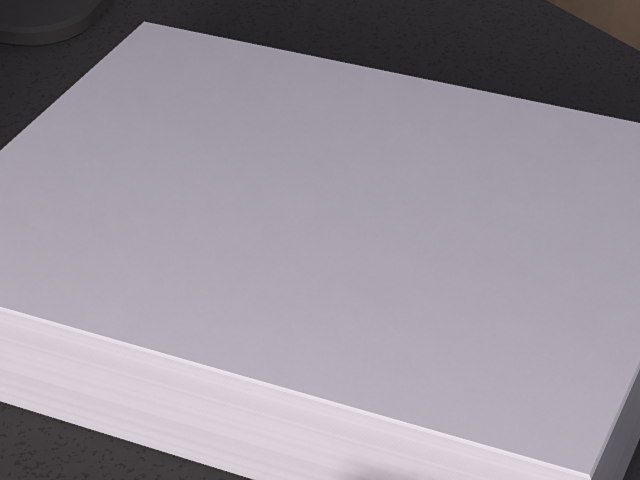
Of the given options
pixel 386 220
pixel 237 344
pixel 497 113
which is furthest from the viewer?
pixel 497 113

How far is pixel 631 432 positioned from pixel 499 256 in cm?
7.1

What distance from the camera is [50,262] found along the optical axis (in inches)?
20.17

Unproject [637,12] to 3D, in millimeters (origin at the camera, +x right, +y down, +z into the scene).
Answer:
(205, -147, 1036)

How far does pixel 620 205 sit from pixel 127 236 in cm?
16.3

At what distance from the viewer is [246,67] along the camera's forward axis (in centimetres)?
61.1

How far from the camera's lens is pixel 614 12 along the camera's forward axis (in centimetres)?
105.4

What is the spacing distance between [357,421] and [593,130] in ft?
0.558

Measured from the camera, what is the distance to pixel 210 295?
0.497 m

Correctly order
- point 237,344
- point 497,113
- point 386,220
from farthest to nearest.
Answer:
point 497,113
point 386,220
point 237,344

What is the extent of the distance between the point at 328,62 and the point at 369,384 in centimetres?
18.8

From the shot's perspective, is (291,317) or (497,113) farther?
(497,113)

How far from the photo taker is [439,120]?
0.577m

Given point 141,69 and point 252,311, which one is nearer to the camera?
point 252,311

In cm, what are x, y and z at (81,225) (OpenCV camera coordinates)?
(-7.9, -0.5, 52.9)

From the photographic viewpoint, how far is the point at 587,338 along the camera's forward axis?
47.6 centimetres

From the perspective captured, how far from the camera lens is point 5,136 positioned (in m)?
0.652

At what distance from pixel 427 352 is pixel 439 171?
0.097 metres

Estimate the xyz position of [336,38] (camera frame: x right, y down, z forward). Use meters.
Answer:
(0.007, -0.090, 0.713)

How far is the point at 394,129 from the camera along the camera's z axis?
0.573m

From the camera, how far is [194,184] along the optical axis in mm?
547

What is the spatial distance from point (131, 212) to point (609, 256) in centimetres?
15.8

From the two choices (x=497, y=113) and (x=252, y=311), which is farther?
(x=497, y=113)
